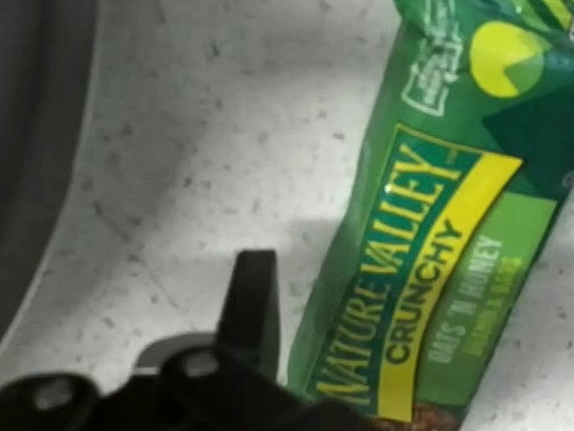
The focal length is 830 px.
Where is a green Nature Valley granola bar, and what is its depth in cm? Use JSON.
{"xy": [497, 92], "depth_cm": 14.9}
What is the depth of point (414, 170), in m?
0.16
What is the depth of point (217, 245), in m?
0.19
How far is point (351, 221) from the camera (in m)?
0.17
